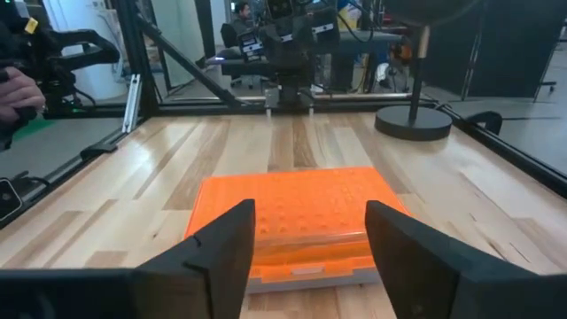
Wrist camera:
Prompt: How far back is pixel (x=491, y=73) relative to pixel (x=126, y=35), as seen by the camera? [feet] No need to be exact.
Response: 9

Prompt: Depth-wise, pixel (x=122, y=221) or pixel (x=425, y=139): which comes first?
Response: pixel (x=122, y=221)

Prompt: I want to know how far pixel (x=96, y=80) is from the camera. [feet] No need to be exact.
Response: 11

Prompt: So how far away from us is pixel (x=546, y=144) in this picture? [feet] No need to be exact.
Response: 8

